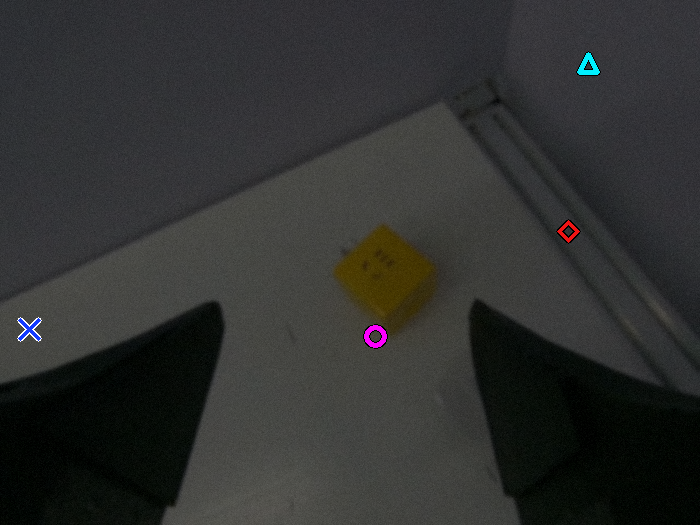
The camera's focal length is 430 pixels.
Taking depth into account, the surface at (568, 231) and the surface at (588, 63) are 14.2 cm apart.
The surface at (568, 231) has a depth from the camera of 39.4 cm.
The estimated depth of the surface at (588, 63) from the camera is 34.3 cm.
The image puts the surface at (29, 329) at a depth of 42.6 cm.
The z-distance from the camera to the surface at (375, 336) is 37.2 cm.
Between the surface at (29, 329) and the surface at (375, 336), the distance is 35.0 cm.
